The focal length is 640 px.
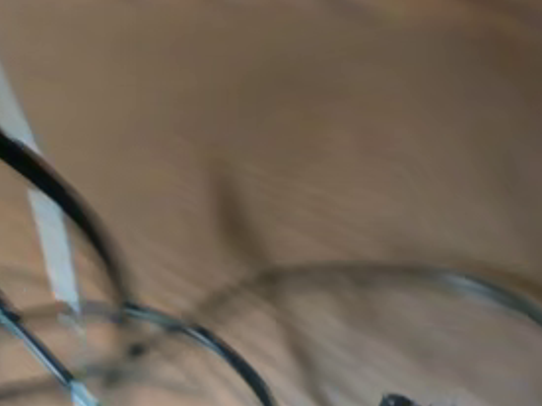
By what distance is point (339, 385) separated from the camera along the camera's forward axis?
9.65 inches

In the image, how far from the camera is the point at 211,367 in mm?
278

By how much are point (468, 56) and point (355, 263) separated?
87 millimetres

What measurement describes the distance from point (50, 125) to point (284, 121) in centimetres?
18.7

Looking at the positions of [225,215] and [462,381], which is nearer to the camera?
[462,381]

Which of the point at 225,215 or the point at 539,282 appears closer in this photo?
the point at 539,282

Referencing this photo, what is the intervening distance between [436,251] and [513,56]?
7.5 cm

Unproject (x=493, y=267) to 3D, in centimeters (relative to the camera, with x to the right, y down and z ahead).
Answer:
(7.2, 2.2, 23.0)

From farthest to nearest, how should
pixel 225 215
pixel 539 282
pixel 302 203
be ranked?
1. pixel 225 215
2. pixel 302 203
3. pixel 539 282

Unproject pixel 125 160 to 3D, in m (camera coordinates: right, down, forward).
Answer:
(-0.082, -0.024, 0.355)

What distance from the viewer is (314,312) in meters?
0.260

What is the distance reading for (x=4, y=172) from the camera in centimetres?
42.4

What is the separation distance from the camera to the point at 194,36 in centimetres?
35.3

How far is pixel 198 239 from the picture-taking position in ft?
1.002

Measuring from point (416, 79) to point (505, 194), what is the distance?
60mm

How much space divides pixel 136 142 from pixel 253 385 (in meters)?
0.156

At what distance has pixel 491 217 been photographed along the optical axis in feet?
0.774

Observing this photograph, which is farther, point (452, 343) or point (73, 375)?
point (73, 375)

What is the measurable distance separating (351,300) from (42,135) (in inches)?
10.04

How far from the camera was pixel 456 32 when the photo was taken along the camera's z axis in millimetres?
265

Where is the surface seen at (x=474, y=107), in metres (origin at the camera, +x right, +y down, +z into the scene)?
(0.071, -0.034, 0.252)

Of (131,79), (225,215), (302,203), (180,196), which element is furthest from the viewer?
(131,79)

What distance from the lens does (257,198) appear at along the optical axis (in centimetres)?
29.3
